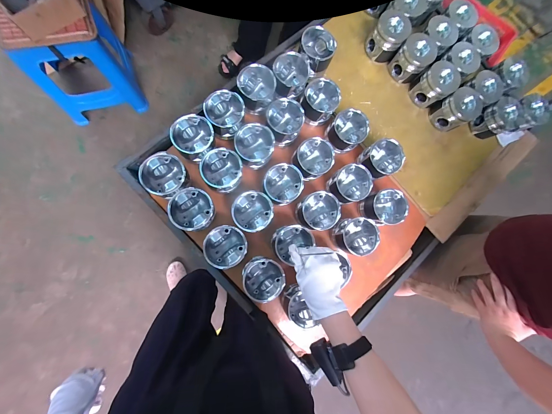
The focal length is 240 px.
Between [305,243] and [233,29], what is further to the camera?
[233,29]

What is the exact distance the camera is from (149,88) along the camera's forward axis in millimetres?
1351

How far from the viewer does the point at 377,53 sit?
69.8 cm

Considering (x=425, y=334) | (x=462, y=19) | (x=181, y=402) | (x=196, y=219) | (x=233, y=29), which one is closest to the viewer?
(x=181, y=402)

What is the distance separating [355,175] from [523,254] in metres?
0.386

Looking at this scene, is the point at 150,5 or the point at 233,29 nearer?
the point at 150,5

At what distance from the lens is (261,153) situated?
0.590 meters

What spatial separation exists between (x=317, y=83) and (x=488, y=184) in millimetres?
608

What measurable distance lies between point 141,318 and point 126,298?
0.120 meters

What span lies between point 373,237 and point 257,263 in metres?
0.296

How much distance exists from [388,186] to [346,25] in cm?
49.4

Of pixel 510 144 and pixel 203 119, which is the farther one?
pixel 510 144

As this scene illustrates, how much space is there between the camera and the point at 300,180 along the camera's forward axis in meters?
0.594

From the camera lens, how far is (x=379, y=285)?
0.675 m

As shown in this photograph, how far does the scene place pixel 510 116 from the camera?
26.82 inches

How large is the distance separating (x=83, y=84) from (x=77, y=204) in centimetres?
64.6

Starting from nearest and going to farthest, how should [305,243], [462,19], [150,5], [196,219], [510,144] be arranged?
[196,219]
[305,243]
[462,19]
[510,144]
[150,5]

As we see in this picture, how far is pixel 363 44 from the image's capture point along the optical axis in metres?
0.729

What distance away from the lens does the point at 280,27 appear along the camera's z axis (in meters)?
1.101

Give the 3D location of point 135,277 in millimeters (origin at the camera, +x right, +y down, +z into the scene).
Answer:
(-680, 340, 1178)

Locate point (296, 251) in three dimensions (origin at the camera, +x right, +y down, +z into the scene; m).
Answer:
(0.039, 0.087, 0.472)

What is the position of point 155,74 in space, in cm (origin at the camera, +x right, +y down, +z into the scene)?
(-64.7, -71.1, 131.2)

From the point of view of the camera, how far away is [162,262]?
47.18 inches
